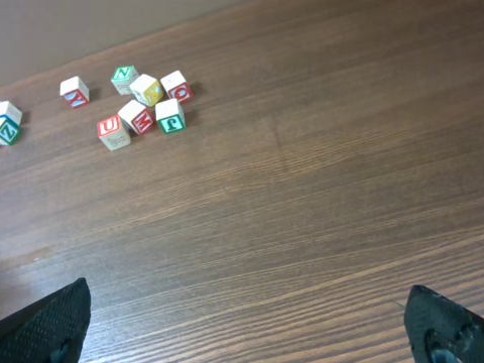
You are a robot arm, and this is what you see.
Query: How far should the jaws open to grab the teal-printed wooden letter cube at 171,121? Give it in cm. Reply in plain English.
Result: Roughly 3.4cm.
Query: What's the camera depth reading for the teal-printed wooden letter cube at 171,121? Give it in cm. Reply in plain English.
Result: Estimated at 42.9cm.
